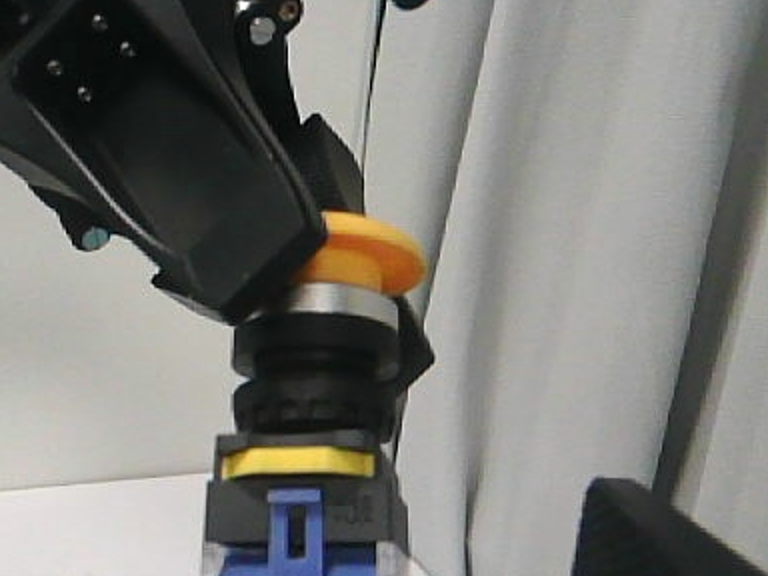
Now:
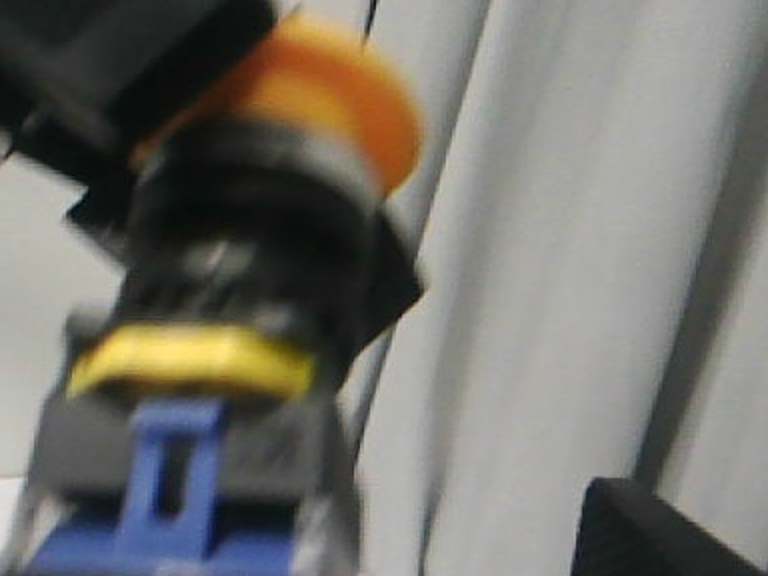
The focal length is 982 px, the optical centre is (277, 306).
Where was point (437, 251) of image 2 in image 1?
[456, 251]
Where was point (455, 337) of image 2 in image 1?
[481, 330]
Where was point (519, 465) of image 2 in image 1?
[550, 450]
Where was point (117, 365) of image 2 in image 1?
moved
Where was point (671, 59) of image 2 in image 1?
[669, 50]
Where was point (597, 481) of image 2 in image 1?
on the gripper
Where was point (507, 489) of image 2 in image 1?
[540, 474]
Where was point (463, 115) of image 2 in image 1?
[475, 116]
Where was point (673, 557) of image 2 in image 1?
on the gripper
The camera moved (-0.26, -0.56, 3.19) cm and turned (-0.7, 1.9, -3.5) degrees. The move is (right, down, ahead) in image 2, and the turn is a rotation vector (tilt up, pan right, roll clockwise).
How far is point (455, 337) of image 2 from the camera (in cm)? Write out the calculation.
In image 1: (481, 330)
Lens distortion: small
With the camera's turn undone = (481, 330) rotated by (0.7, -1.9, 3.5) degrees = (446, 329)
Shift in x = 446 − 455 = -9 px, too small to triangulate
Estimated depth ≈ 79.6 cm
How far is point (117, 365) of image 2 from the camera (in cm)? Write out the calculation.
In image 1: it moved, so can't triangulate
Estimated depth ≈ 10.9 cm
